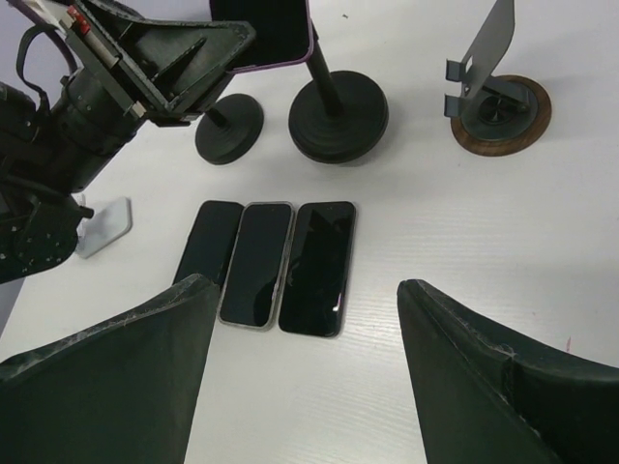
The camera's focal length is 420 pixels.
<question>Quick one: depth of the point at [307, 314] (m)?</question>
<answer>0.434</answer>
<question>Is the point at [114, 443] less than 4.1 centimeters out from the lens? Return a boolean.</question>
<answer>False</answer>
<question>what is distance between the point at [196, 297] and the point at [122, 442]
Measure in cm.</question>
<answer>5.1</answer>
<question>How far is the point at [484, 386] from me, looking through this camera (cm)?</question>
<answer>7.6</answer>
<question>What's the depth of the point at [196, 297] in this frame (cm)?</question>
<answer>12.3</answer>
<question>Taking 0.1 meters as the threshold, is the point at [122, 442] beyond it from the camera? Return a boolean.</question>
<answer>False</answer>
